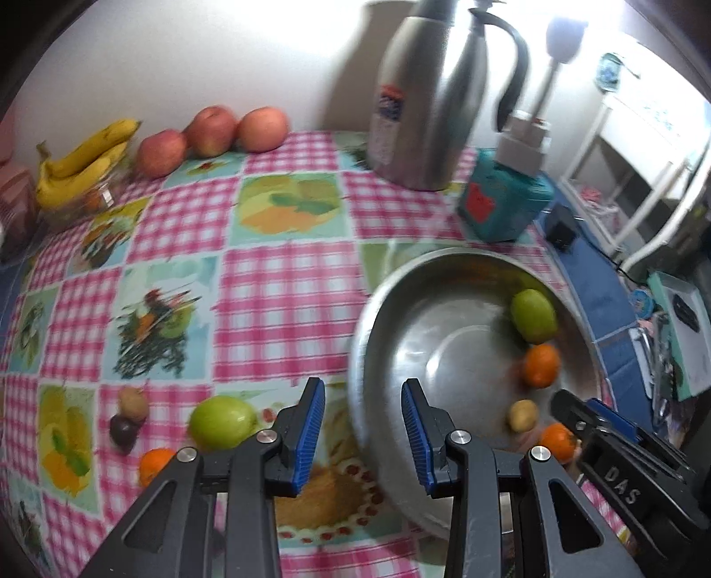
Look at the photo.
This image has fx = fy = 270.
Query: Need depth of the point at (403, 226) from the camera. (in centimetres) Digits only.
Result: 26.4
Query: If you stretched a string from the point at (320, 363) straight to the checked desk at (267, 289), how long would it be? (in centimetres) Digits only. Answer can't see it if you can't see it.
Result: 7.5
